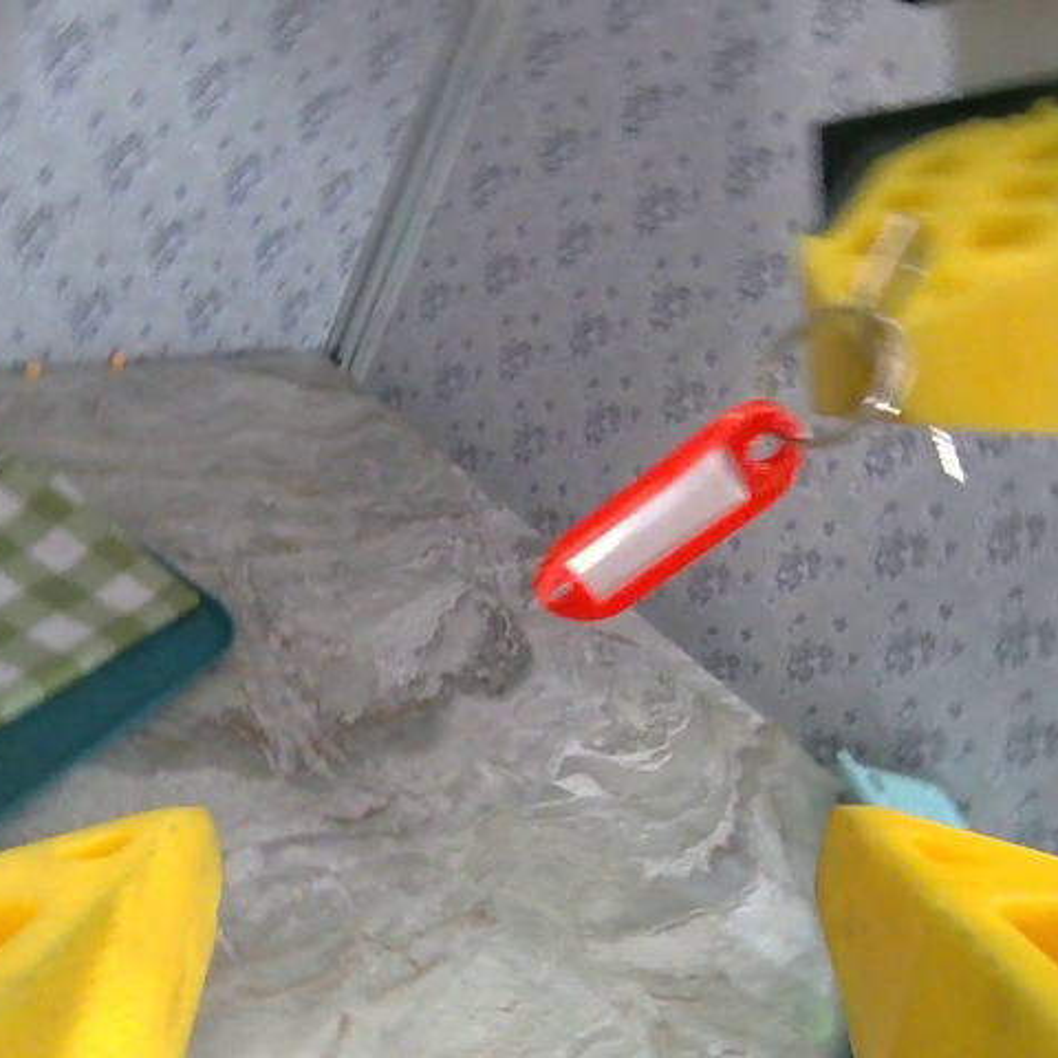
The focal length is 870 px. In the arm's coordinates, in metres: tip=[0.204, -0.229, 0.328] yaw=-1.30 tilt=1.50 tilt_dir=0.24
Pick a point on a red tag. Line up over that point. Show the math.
Red tag: at (671, 508)
Where the gripper would land: below the picture
Offset right in the picture ≈ 0.015 m
Offset up in the picture ≈ 0.054 m
Picture right, in the arm's axes = (cos(yaw), sin(yaw)) = (cos(-1.30), sin(-1.30)) = (0.267, -0.964)
Picture up, in the arm's axes = (-sin(yaw), cos(yaw)) = (0.964, 0.267)
Move = offset right × picture right + offset up × picture up = 0.015 × (0.267, -0.964) + 0.054 × (0.964, 0.267) = (0.056, 0.000) m
New position = tip + move = (0.204, -0.229) + (0.056, 0.000) = (0.260, -0.229) m
Length of the move = √(0.056² + 0.000²) = 0.056 m
Lined up before the move (within 0.02 m)? 0.056 ≥ 0.02, so no
